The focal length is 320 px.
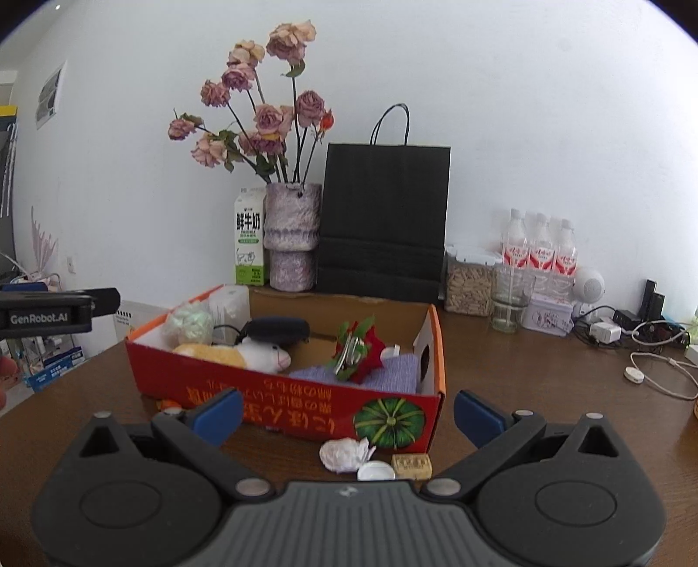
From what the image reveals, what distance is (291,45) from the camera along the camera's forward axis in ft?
1.231

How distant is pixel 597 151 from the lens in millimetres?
519

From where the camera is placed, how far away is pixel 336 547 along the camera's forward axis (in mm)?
40

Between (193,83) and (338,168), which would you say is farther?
(193,83)

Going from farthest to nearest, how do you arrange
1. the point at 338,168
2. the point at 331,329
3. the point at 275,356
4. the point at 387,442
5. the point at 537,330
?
the point at 338,168 → the point at 537,330 → the point at 331,329 → the point at 275,356 → the point at 387,442

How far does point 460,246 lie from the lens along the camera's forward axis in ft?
2.245

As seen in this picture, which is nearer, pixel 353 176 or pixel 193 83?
pixel 353 176

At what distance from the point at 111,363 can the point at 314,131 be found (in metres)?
0.626

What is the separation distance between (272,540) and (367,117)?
785mm

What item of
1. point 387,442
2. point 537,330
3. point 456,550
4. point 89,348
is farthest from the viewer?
point 89,348

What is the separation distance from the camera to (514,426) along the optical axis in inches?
3.03

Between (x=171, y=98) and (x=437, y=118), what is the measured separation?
32.39 inches

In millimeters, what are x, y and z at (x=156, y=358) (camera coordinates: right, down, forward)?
(-197, 45, 287)

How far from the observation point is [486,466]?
62mm

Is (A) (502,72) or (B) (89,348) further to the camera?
(B) (89,348)

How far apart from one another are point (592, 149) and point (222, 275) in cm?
104.7

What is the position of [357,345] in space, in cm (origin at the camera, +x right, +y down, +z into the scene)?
(0.7, 3.0, 31.9)

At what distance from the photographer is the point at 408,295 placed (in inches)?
25.50

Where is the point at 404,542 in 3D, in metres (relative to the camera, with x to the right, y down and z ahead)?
(0.008, 0.035, 0.041)

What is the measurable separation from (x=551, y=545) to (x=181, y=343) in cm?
38.4

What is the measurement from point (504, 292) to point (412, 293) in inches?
7.23

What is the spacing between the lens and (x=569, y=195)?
579 millimetres

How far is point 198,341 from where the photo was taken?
0.354 metres
